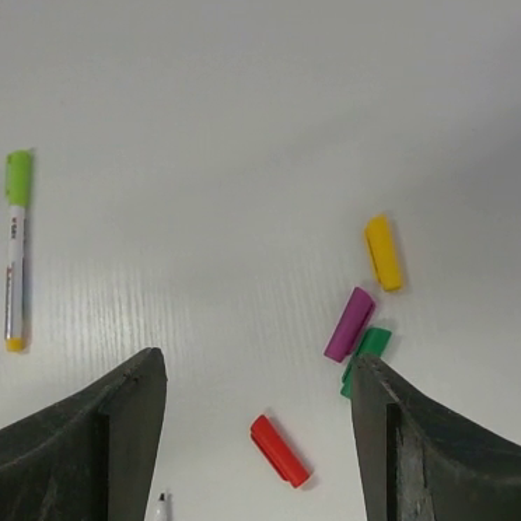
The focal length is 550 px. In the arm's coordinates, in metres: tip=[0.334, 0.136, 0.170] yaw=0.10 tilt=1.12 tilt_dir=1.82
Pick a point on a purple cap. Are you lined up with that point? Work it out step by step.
Purple cap: at (360, 304)
Where the gripper would land if it went straight down: (359, 388)
Offset right in the picture: about 0.003 m
Offset up in the picture: about 0.045 m
Picture right, in the arm's axes = (cos(yaw), sin(yaw)) = (cos(0.10), sin(0.10)) = (0.995, 0.100)
Picture up, in the arm's axes = (-sin(yaw), cos(yaw)) = (-0.100, 0.995)
Move = offset right * picture right + offset up * picture up = 0.003 * (0.995, 0.100) + 0.045 * (-0.100, 0.995) = (-0.002, 0.045) m
New position = tip + move = (0.334, 0.136) + (-0.002, 0.045) = (0.332, 0.181) m
Length of the move = sqrt((-0.002)^2 + 0.045^2) = 0.045 m
Lined up (within 0.02 m)? 0.045 >= 0.02, so no
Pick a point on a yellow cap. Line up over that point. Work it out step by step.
Yellow cap: at (378, 237)
Where the gripper would land if it went straight down: (359, 388)
Offset right in the picture: about 0.014 m
Offset up in the picture: about 0.082 m
Picture right, in the arm's axes = (cos(yaw), sin(yaw)) = (cos(0.10), sin(0.10)) = (0.995, 0.100)
Picture up, in the arm's axes = (-sin(yaw), cos(yaw)) = (-0.100, 0.995)
Move = offset right * picture right + offset up * picture up = 0.014 * (0.995, 0.100) + 0.082 * (-0.100, 0.995) = (0.006, 0.083) m
New position = tip + move = (0.334, 0.136) + (0.006, 0.083) = (0.340, 0.219) m
Length of the move = sqrt(0.006^2 + 0.083^2) = 0.083 m
Lined up already (within 0.02 m)? 0.083 >= 0.02, so no
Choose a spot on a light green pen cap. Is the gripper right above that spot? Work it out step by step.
Light green pen cap: at (18, 182)
Where the gripper would land if it went straight down: (359, 388)
Offset right in the picture: about -0.229 m
Offset up in the picture: about 0.142 m
Picture right, in the arm's axes = (cos(yaw), sin(yaw)) = (cos(0.10), sin(0.10)) = (0.995, 0.100)
Picture up, in the arm's axes = (-sin(yaw), cos(yaw)) = (-0.100, 0.995)
Move = offset right * picture right + offset up * picture up = -0.229 * (0.995, 0.100) + 0.142 * (-0.100, 0.995) = (-0.242, 0.118) m
New position = tip + move = (0.334, 0.136) + (-0.242, 0.118) = (0.092, 0.254) m
Length of the move = sqrt((-0.242)^2 + 0.118^2) = 0.269 m
Lined up (within 0.02 m)? 0.269 >= 0.02, so no
